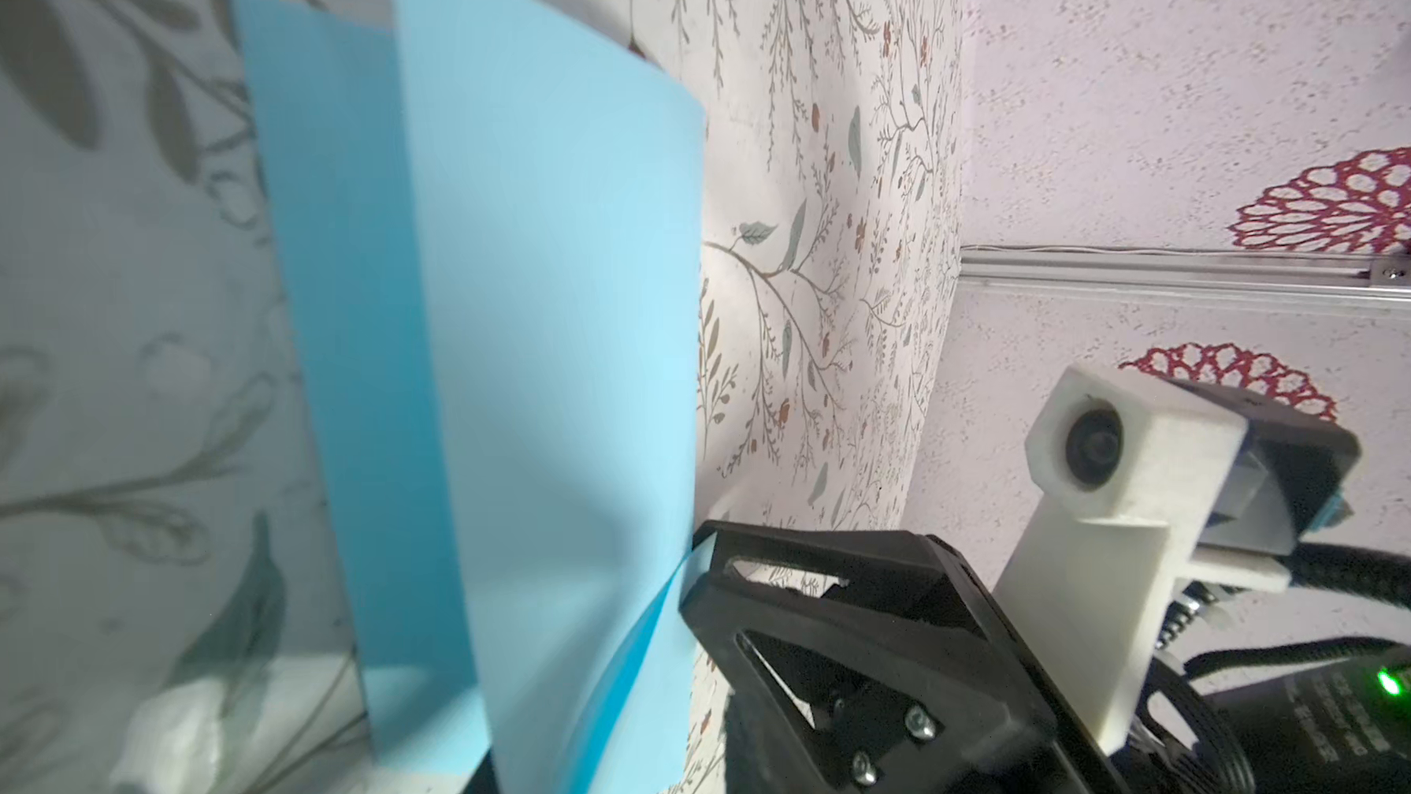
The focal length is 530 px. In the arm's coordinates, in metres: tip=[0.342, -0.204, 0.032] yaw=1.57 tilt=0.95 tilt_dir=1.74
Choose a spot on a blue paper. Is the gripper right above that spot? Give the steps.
Blue paper: pixel (323, 74)
Spot straight below the gripper: (516, 649)
Offset right in the picture ≈ -0.023 m
Offset up in the picture ≈ 0.095 m
Picture right, in the arm's axes = (cos(yaw), sin(yaw)) = (cos(1.57), sin(1.57)) = (0.001, 1.000)
Picture up, in the arm's axes = (-sin(yaw), cos(yaw)) = (-1.000, 0.001)
Move = offset right × picture right + offset up × picture up = -0.023 × (0.001, 1.000) + 0.095 × (-1.000, 0.001) = (-0.095, -0.023) m
Target = tip + move = (0.342, -0.204) + (-0.095, -0.023) = (0.247, -0.227) m
Distance to move = √((-0.095)² + (-0.023)²) = 0.098 m
Lined up (within 0.02 m)? 0.098 ≥ 0.02, so no
